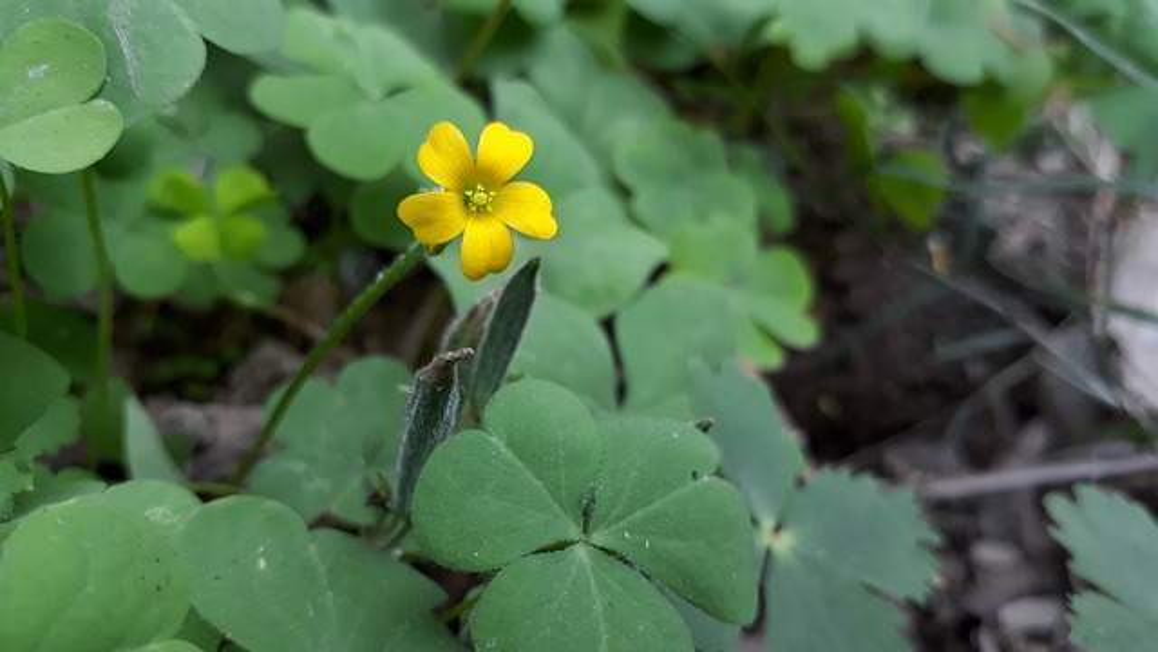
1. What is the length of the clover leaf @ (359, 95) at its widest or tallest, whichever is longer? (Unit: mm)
~22 millimeters
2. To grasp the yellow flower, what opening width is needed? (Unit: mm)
~12 millimeters
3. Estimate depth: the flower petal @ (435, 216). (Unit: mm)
~123 millimeters
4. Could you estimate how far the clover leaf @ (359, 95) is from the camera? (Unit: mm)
~167 millimeters
